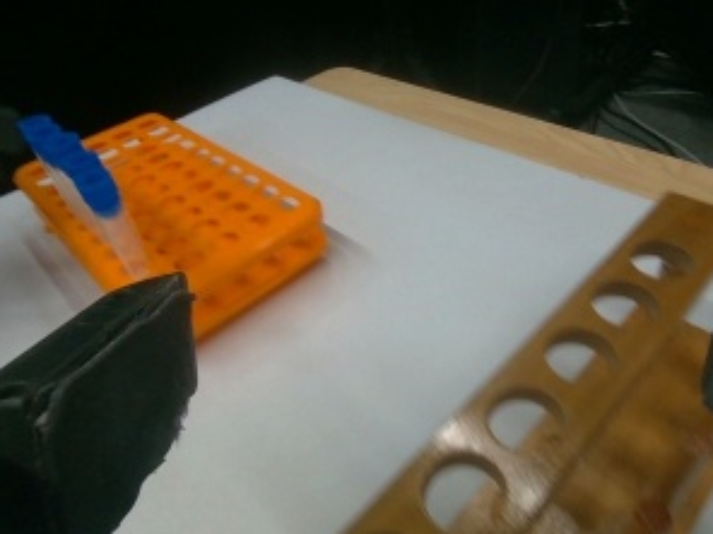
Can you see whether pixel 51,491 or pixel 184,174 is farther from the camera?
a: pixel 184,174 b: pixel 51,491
a
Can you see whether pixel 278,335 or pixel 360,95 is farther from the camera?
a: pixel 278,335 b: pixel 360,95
b
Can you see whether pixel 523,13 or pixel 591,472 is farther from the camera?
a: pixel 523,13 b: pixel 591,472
a
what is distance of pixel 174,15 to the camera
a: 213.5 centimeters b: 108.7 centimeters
b
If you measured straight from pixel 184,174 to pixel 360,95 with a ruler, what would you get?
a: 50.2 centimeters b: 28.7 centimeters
b
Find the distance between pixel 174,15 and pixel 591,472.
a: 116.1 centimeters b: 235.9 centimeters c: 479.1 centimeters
a
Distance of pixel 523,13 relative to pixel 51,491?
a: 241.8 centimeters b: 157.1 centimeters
b
